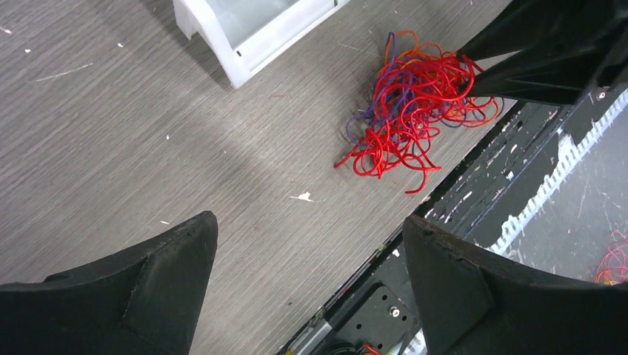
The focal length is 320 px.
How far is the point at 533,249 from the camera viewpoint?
0.420m

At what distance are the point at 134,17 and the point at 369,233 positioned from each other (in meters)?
0.277

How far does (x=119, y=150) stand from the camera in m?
0.243

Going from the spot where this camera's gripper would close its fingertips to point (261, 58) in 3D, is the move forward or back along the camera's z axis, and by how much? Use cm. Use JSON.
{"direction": "forward", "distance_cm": 8.4}

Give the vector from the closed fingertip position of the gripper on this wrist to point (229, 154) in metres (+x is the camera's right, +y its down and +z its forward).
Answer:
(-0.069, -0.039, 0.122)

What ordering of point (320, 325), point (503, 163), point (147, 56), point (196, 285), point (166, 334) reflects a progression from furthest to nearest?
point (503, 163), point (320, 325), point (147, 56), point (196, 285), point (166, 334)

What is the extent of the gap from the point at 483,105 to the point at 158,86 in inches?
12.21

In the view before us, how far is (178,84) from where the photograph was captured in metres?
0.250

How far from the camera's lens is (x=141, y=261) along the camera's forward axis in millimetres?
87

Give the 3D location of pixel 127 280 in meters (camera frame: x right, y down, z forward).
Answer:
(-0.046, 0.025, 0.078)

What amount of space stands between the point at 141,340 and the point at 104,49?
8.94 inches

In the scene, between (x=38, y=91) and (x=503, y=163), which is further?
(x=503, y=163)

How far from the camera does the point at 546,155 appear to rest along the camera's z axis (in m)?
0.403

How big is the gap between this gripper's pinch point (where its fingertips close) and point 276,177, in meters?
0.144

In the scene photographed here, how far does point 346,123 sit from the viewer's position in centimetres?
30.4

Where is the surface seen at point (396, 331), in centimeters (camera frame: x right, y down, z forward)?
(9.2, 16.9, 35.2)

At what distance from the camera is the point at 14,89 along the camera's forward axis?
216mm

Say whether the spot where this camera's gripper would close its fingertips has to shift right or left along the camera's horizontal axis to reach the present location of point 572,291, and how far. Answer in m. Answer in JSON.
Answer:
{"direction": "right", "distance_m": 0.045}

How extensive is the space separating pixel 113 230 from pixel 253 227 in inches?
4.34

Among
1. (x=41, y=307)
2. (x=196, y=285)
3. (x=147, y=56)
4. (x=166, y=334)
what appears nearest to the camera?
(x=41, y=307)

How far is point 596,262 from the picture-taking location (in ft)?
1.548

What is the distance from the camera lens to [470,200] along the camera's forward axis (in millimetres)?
372

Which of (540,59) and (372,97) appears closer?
(540,59)

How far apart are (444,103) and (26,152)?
1.062 feet

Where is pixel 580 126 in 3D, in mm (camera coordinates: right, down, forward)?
(353, -70, 417)

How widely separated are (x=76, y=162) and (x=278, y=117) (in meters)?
0.158

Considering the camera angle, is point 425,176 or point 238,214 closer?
point 238,214
